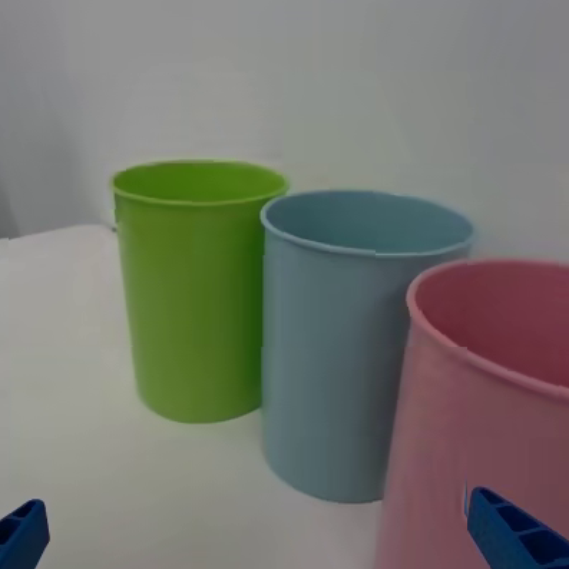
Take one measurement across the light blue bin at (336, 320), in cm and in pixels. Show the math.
Real size ≈ 26.3 cm
Opposite edges: (278, 475), (378, 193)
Size in the image = √((378 − 278)² + (475 − 193)²) = 299 px
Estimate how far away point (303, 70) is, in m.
0.589
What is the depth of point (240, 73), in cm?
66.3
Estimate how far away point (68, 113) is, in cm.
105.8
